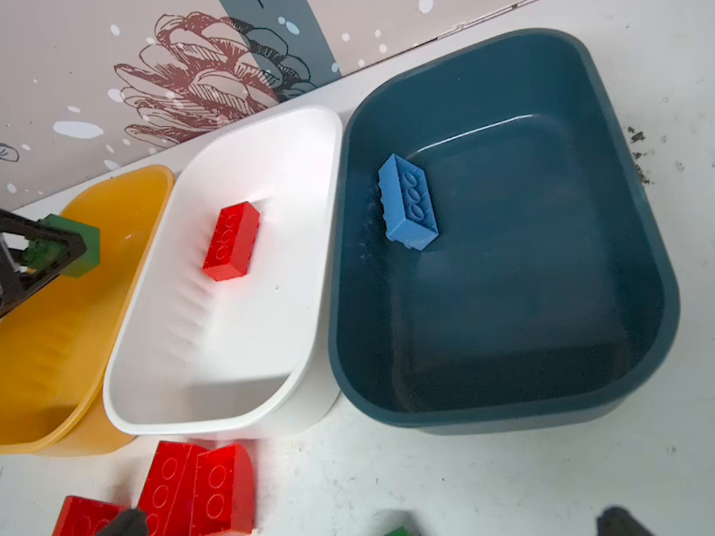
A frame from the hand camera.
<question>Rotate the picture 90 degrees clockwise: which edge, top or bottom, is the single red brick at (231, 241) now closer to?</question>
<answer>top</answer>
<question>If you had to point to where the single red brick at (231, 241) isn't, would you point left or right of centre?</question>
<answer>right</answer>
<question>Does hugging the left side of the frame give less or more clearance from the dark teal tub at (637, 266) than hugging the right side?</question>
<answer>more</answer>
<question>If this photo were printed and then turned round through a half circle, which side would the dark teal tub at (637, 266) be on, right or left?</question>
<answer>left</answer>
